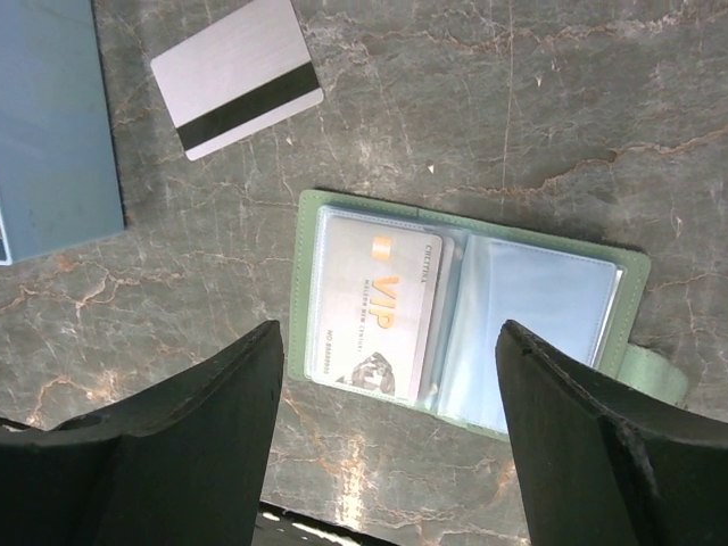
Q1. Estimate how far from the lens the whitish VIP card at column 375, row 307 is.
A1. I'd estimate 23.6 centimeters.

Q2. Let me know how far beyond point column 595, row 455 the grey card at column 237, row 74 sits along the viewing direction.
A2. It's 16.9 centimeters deeper.

Q3. Give the depth of the card holder at column 540, row 307 relative to the camera.
A3. Its depth is about 20.9 centimeters.

Q4. What's the depth of point column 724, row 273 in this frame?
A4. It's about 18.9 centimeters away.

Q5. Please tell me the depth of the tray at column 40, row 125 as seen from the camera.
A5. The depth is 23.7 centimeters.

Q6. What's the distance to point column 124, row 515 from the camera position?
A6. The camera is 6.4 centimeters from point column 124, row 515.

Q7. Where along the depth axis is point column 545, row 315, counting from the camera?
A7. The depth is 21.0 centimeters.

